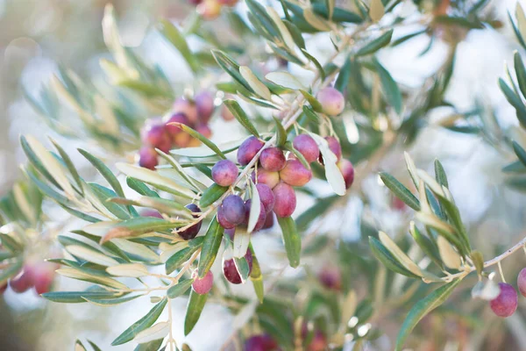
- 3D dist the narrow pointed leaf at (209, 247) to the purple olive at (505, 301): 6in
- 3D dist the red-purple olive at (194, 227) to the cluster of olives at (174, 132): 7in
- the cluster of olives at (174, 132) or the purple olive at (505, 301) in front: the purple olive
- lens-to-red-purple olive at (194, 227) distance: 16in
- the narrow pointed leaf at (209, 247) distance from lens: 16in
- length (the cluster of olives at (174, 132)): 3in
